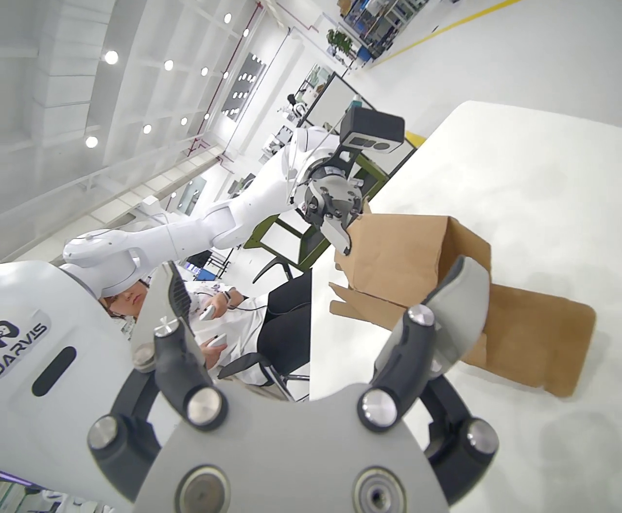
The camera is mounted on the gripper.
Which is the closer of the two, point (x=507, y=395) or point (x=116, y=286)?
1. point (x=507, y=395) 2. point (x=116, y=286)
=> 1.
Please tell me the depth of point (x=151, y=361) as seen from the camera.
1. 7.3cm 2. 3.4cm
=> 1.
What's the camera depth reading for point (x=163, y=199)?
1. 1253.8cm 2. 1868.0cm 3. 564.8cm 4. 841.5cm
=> 3.
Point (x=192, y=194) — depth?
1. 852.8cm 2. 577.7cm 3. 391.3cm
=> 2.
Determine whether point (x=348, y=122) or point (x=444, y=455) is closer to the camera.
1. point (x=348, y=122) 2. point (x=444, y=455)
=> 2.
